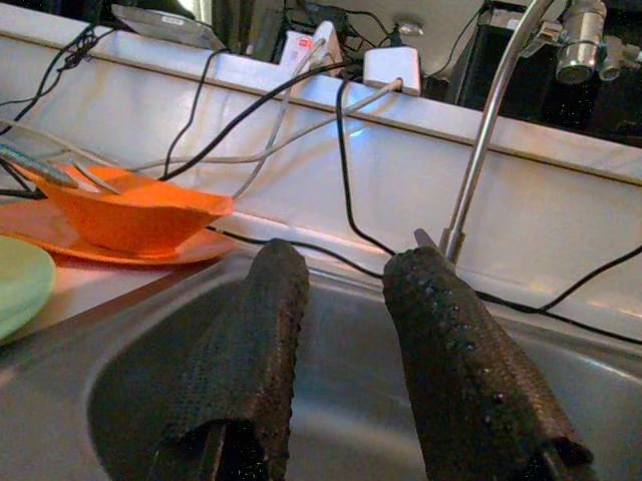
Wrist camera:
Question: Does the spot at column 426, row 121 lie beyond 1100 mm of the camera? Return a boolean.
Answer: false

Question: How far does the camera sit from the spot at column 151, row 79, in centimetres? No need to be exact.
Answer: Roughly 55 cm from the viewpoint.

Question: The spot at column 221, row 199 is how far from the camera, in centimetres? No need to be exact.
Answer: 45 cm, roughly.

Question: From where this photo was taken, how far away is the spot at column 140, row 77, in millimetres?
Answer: About 551 mm.

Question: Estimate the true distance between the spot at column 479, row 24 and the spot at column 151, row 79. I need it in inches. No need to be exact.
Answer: Looks like 19 in.

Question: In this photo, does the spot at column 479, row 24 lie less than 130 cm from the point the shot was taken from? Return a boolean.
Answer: true

